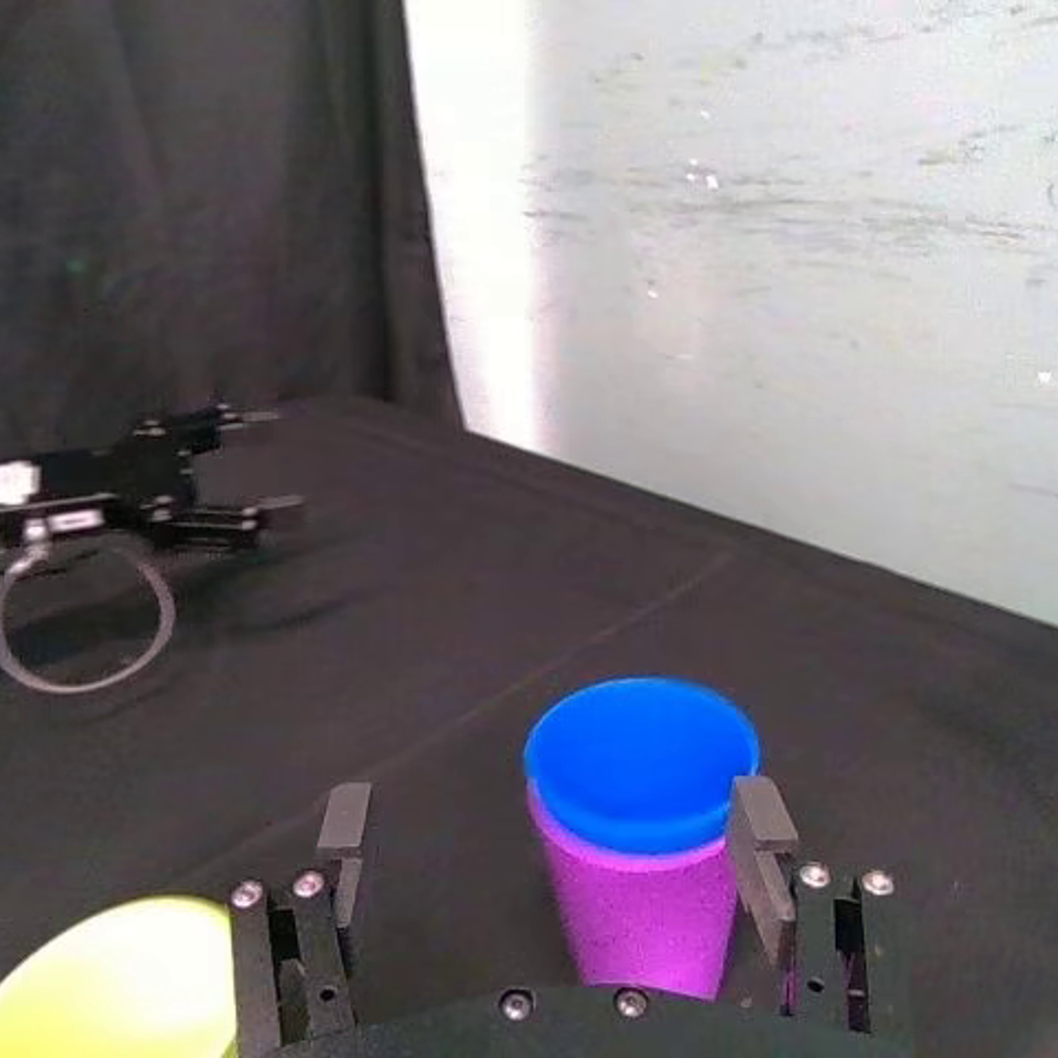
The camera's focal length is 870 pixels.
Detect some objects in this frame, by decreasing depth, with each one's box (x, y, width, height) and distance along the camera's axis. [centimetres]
purple cup: [525, 677, 235, 324]; 27.6 cm
blue cup: [525, 677, 235, 178]; 27.4 cm

